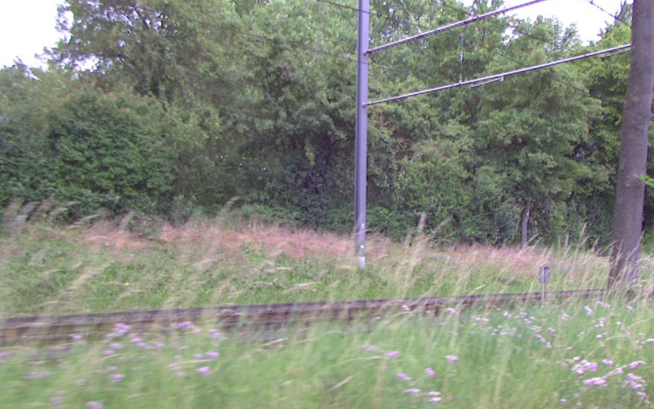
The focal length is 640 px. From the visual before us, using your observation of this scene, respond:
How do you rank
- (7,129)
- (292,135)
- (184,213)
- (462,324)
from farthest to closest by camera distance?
(292,135)
(184,213)
(7,129)
(462,324)

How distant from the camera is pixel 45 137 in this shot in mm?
16646

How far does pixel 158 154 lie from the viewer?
18.2m

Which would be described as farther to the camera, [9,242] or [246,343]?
[9,242]

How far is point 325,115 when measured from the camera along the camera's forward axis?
20812 mm

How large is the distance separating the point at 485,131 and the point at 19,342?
75.0 ft

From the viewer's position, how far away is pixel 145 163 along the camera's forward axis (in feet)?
58.9

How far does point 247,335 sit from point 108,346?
242cm

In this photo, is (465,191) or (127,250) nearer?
(127,250)

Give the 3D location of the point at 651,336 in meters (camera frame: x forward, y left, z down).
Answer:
(4.65, -2.41, 0.94)

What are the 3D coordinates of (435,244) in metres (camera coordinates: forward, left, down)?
(25.36, -4.30, 1.52)

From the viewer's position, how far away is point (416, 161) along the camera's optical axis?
24.9 m

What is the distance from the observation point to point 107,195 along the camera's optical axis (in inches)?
677

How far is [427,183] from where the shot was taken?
81.2 ft

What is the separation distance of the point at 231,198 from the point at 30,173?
8376mm

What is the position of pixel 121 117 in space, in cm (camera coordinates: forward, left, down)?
(1759, 554, -223)

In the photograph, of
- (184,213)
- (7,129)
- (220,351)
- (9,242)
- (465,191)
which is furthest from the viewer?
(465,191)

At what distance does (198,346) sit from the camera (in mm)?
9292

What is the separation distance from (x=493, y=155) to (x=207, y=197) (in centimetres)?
1311

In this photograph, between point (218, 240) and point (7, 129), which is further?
point (218, 240)

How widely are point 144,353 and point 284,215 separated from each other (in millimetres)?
13241

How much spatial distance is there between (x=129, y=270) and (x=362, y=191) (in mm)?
12245

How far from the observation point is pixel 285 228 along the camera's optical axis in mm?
20852
